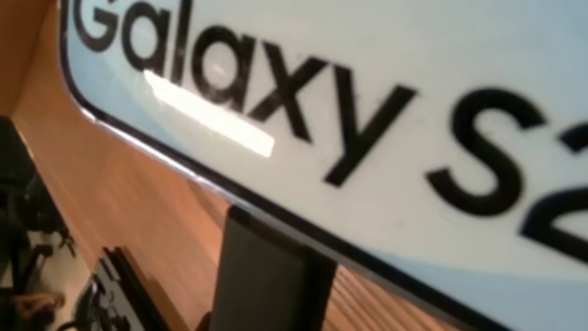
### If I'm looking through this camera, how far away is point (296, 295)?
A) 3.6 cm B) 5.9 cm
B)

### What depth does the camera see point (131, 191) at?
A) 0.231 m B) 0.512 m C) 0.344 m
B)

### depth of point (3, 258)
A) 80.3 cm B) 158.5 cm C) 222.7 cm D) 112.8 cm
C)

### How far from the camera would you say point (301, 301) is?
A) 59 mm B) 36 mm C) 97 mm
A)

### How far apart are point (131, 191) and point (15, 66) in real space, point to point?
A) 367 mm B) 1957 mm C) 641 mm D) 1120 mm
A)

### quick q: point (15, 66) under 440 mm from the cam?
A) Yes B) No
B)

